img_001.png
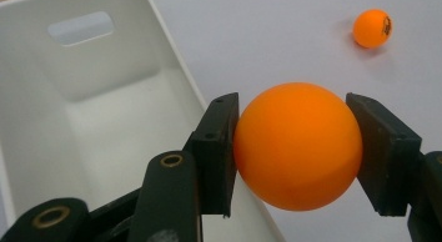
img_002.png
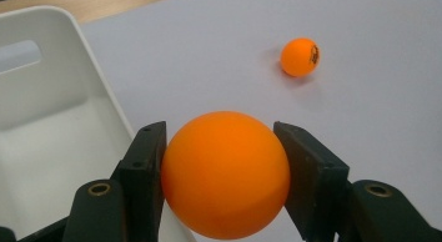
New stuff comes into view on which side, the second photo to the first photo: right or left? left
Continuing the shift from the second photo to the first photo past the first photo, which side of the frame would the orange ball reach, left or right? right
